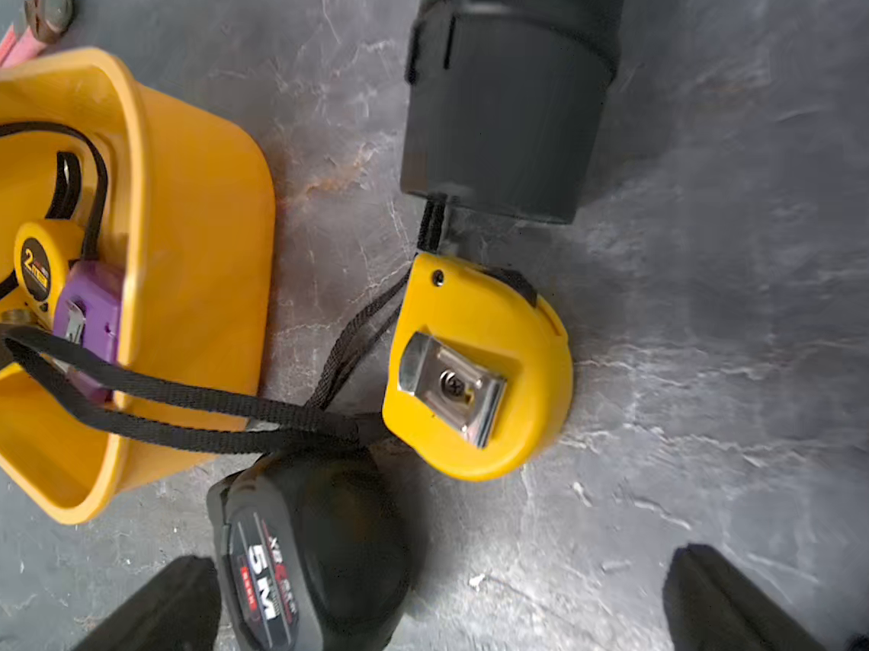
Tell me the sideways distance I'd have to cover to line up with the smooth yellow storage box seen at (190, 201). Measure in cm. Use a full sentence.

The side-to-side move that centers the gripper on the smooth yellow storage box seen at (190, 201) is 9.0 centimeters left.

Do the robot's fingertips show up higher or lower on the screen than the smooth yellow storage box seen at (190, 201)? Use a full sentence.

In the photo, the robot's fingertips appear lower than the smooth yellow storage box seen at (190, 201).

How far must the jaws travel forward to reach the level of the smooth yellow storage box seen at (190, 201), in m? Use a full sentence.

Counting only the direction the gripper points, the smooth yellow storage box seen at (190, 201) is ahead of the jaw tips by 0.114 meters.

